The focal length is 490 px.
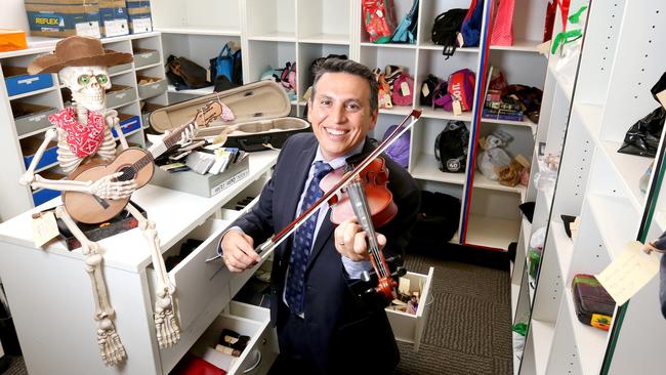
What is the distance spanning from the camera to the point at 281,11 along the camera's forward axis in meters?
3.56

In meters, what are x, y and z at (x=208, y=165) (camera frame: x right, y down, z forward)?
(-0.45, -0.08, 1.77)

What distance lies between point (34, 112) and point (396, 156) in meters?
2.22

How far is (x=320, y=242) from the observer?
1.38 metres

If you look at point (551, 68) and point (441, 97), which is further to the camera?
point (441, 97)

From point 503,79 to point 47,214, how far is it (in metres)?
2.59

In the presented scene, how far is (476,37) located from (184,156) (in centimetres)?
181

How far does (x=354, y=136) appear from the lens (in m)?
1.33

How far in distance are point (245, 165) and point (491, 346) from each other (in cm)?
151

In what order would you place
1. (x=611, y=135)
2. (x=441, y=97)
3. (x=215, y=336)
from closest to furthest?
(x=611, y=135) → (x=215, y=336) → (x=441, y=97)

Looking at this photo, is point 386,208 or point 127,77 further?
point 127,77

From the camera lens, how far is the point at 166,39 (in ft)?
12.9

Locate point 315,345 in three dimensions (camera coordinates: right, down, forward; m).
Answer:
(-0.05, 0.48, 1.47)

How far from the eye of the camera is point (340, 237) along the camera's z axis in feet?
3.74

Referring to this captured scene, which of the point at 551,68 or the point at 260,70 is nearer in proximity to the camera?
the point at 551,68

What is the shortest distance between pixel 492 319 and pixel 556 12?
1588 mm

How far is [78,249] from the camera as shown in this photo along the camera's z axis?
1409mm

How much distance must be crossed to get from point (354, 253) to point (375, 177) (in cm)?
25

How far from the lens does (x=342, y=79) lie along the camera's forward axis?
51.1 inches

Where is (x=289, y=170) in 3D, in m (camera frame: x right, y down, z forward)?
(-0.14, -0.05, 1.52)

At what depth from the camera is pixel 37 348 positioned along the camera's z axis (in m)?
1.65

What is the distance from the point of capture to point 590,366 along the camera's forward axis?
1.13m

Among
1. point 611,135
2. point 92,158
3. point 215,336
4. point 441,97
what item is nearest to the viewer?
point 611,135
